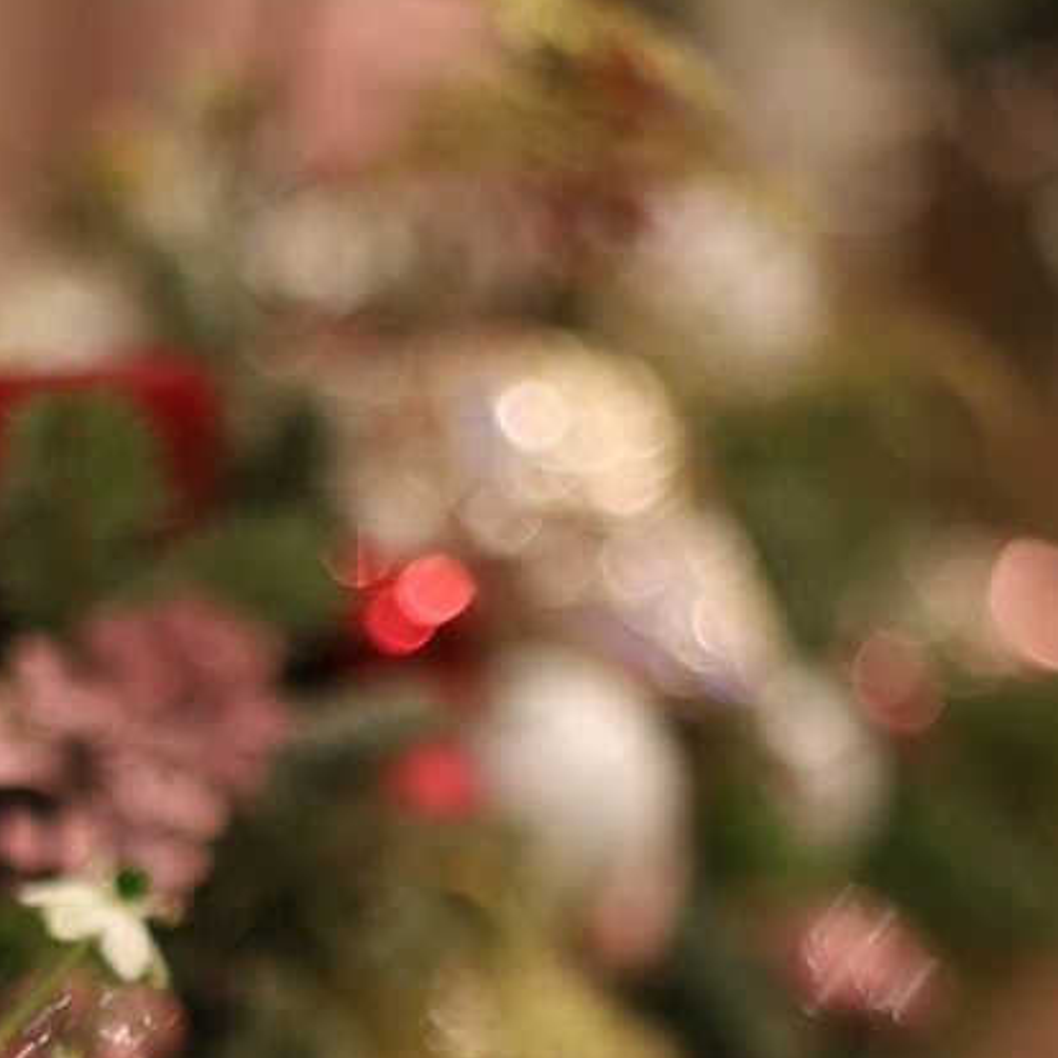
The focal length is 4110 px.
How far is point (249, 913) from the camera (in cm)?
90.0
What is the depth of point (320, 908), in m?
0.899
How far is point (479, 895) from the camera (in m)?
0.922
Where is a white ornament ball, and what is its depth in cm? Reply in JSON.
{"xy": [591, 790], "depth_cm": 97.6}
